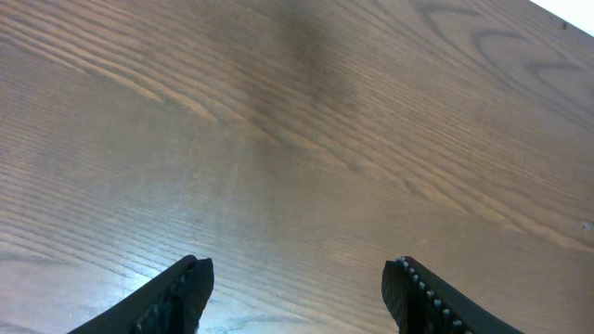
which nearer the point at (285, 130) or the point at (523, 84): The point at (285, 130).
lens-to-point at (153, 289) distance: 7.1cm.
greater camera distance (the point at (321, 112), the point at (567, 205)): The point at (567, 205).
